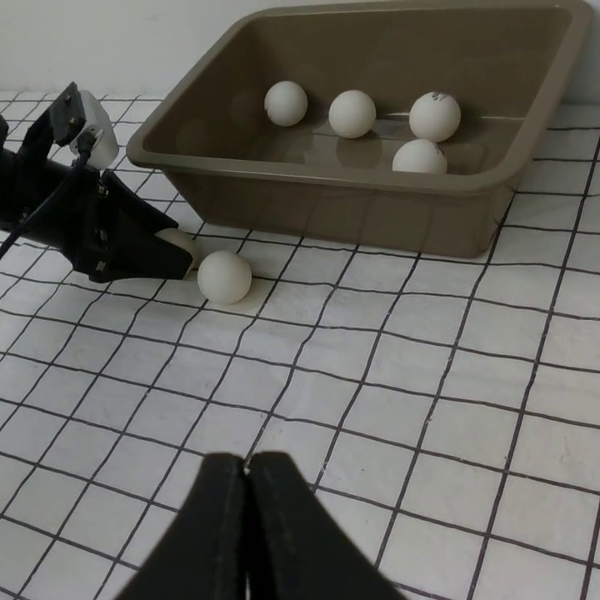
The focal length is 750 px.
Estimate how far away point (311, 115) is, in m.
0.75
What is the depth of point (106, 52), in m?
0.89
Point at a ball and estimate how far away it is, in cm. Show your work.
Pixel: (352, 111)
Endpoints: (330, 125), (373, 103)
Size in the image = sqrt((373 - 330)^2 + (125 - 103)^2) = 48 px
Actual size ≈ 4.2 cm
Distance = focal length * actual size / size in the image = 750 * 4.2 / 48 = 65.6 cm
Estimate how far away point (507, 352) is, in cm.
47.5
